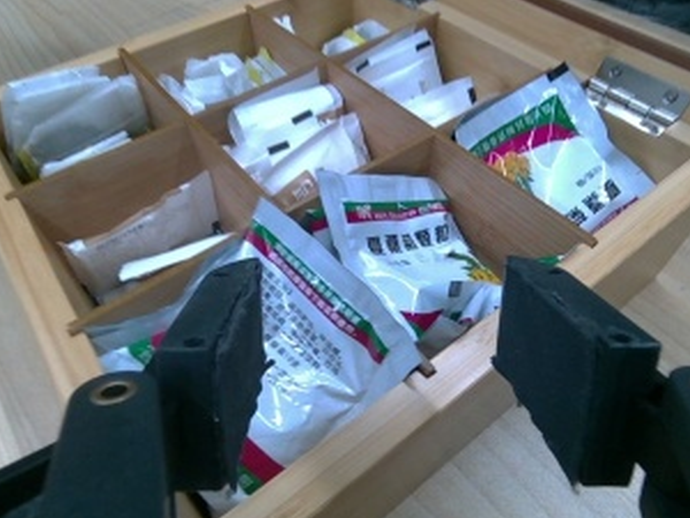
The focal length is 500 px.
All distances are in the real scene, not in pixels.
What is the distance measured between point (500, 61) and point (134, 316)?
194mm

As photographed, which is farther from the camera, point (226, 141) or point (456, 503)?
point (226, 141)

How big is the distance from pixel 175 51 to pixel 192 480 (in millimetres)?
233

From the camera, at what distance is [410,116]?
19.7 cm

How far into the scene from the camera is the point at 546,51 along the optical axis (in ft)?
0.74

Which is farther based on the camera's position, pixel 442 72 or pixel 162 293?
pixel 442 72

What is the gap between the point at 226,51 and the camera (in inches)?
10.40

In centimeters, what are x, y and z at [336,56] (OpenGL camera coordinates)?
(-0.4, 9.2, -22.7)

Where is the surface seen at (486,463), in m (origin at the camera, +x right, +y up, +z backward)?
(0.053, -0.076, -0.186)

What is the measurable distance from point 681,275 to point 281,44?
0.736ft

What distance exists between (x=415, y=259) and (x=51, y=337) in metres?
0.11

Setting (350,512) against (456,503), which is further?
(456,503)

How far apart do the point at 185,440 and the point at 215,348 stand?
14 millimetres

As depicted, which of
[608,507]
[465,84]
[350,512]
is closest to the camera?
[350,512]

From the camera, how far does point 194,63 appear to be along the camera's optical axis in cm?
25.4

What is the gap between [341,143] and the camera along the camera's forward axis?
0.22 meters

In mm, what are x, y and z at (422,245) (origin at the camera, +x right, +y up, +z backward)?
(28, 5, -184)

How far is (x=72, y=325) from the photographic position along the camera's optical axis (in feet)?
0.45

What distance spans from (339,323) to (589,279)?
0.07 m

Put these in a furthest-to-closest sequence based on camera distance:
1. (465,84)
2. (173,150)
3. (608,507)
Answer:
(465,84), (173,150), (608,507)

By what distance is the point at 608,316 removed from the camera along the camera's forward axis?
75mm

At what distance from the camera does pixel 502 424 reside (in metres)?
0.20

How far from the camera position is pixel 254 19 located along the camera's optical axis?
26.1cm
